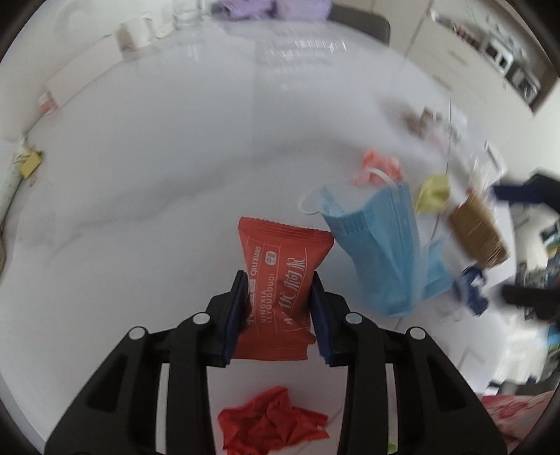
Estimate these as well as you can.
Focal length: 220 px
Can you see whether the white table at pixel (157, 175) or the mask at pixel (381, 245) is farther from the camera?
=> The white table.
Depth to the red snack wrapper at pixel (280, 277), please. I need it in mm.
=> 91 mm.
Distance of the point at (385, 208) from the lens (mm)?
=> 97 mm.
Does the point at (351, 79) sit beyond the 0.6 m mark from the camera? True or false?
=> False.
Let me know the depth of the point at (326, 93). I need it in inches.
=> 9.7 in.
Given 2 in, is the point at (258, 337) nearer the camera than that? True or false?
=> False.
